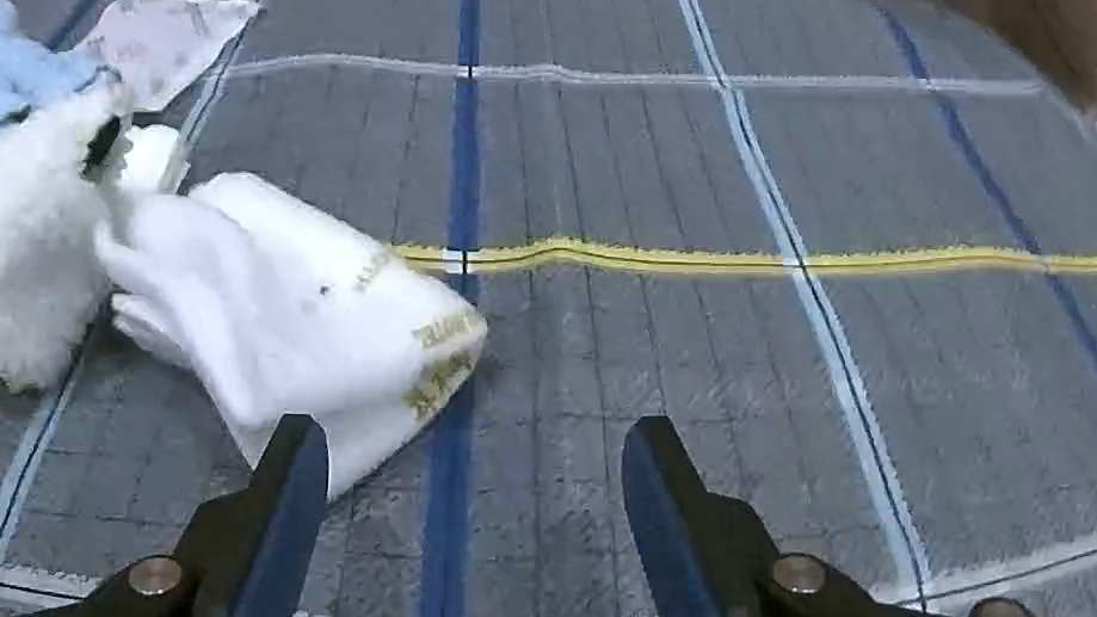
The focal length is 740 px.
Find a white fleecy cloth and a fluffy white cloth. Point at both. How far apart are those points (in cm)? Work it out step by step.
White fleecy cloth: at (288, 309), depth ≈ 14.7 cm
Fluffy white cloth: at (2, 277), depth ≈ 14.5 cm
Offset in the image plane ≈ 7.1 cm
Depth offset = 14.7 - 14.5 = 0.2 cm
Total distance = sqrt(offset in the image plane^2 + depth offset^2) = sqrt(7.1^2 + 0.2^2) = 7.1 cm
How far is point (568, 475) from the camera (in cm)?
15.6
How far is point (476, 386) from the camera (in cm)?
17.5
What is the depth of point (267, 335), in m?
0.14
